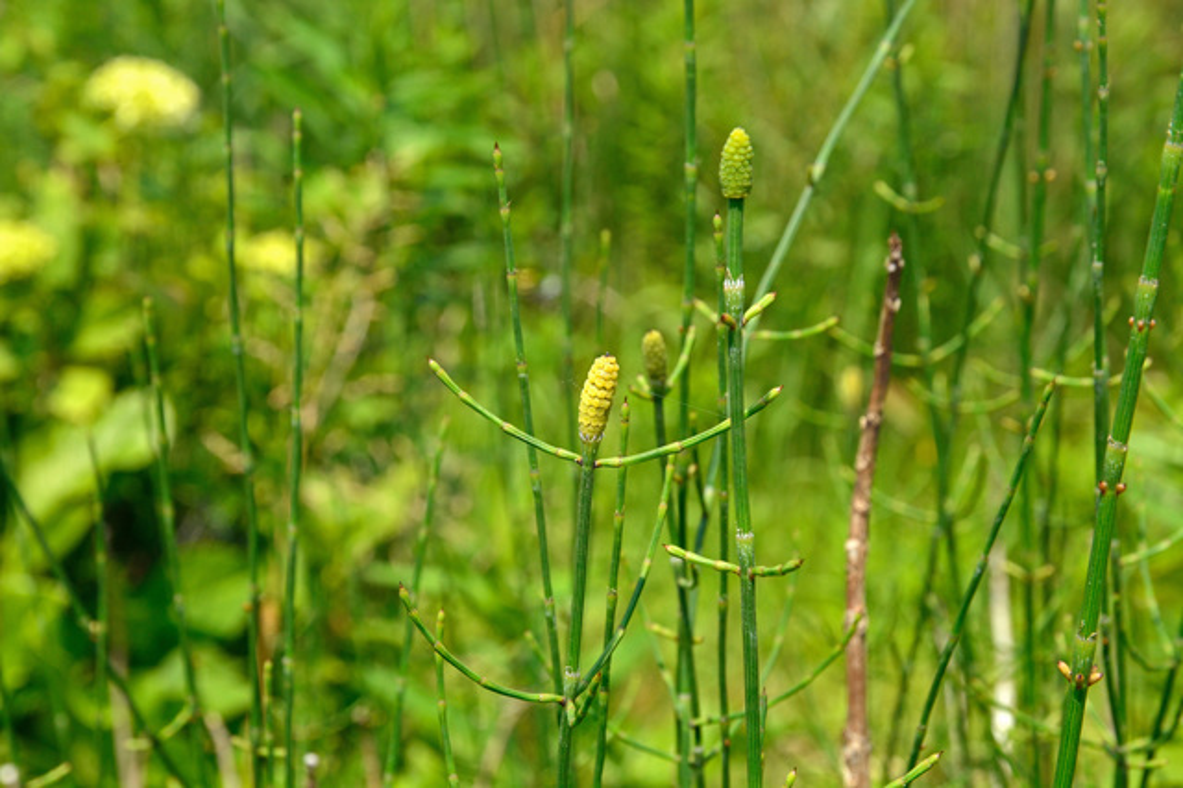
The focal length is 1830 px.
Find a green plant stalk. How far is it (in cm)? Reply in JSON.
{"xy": [527, 424], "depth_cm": 41.3}
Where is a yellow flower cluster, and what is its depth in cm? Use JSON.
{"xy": [143, 93], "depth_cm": 80.2}
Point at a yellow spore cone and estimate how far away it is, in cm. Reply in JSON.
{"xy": [597, 398], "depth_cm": 33.7}
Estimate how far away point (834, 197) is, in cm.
101.7
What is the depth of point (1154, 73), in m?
1.035
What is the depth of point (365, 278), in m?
0.775
